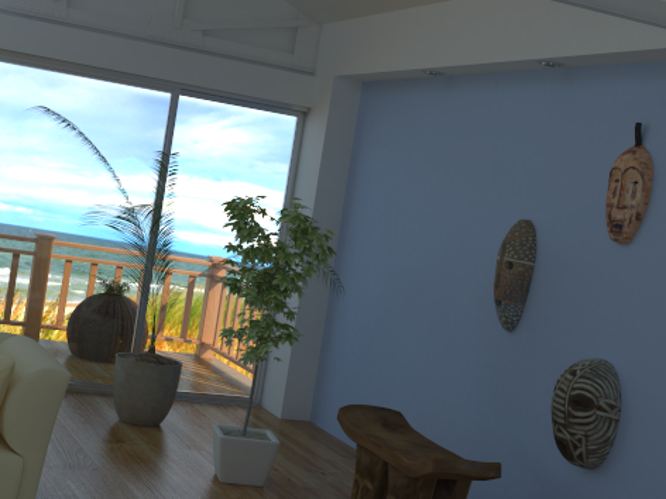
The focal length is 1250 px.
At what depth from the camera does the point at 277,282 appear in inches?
234

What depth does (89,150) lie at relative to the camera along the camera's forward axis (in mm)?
7729

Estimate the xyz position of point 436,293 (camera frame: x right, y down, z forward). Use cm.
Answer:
(55, 24, 666)

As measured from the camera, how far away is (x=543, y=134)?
588 cm

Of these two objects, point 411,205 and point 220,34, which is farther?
point 220,34

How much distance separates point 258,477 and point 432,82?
2453 mm

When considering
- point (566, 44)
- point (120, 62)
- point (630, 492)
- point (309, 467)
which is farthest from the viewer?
point (120, 62)

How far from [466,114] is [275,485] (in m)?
2.17

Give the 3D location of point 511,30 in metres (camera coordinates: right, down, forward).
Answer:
(0.84, -1.04, 5.89)

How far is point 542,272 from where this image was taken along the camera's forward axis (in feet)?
18.8

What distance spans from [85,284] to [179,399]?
0.98 metres

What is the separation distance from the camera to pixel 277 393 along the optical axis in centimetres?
808

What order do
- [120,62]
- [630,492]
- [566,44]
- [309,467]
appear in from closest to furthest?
[630,492], [566,44], [309,467], [120,62]

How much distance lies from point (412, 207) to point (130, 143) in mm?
1913

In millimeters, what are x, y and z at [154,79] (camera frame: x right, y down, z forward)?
(-1106, -1055, 7805)

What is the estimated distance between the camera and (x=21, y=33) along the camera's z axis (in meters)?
7.44

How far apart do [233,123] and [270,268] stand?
2.23 metres

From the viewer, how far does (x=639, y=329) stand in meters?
5.02

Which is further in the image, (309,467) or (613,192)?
(309,467)

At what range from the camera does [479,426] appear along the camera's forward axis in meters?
6.08

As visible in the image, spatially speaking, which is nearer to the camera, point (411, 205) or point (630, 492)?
point (630, 492)

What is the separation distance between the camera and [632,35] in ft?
16.3

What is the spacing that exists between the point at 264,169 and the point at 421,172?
1527mm
